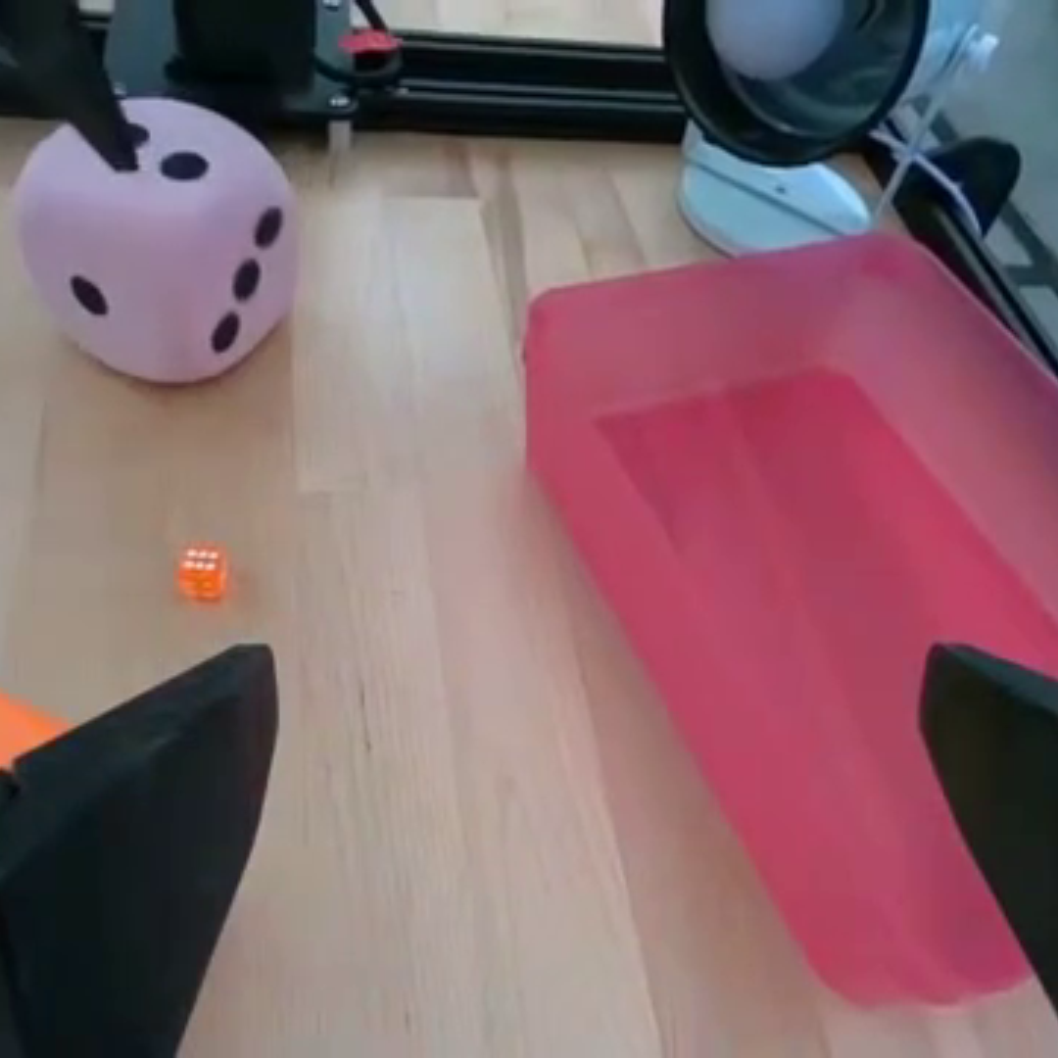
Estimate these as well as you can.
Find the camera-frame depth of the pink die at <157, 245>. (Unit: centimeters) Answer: 33.1cm.
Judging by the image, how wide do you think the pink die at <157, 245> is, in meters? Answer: 0.096m.
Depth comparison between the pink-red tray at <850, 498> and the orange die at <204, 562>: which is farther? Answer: The pink-red tray.
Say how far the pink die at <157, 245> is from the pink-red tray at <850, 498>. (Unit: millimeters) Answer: 284mm.
